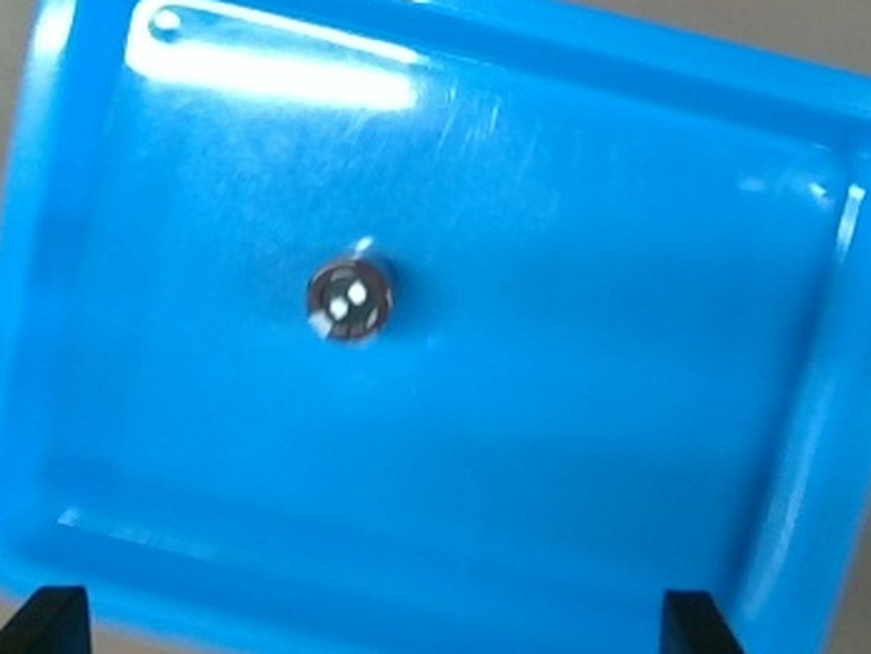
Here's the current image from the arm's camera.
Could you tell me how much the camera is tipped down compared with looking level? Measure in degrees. 80
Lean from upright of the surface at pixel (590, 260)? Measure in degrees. 90
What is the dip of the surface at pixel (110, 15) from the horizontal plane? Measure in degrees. 69
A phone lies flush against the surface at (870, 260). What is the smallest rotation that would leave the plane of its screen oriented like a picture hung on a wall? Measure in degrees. 27
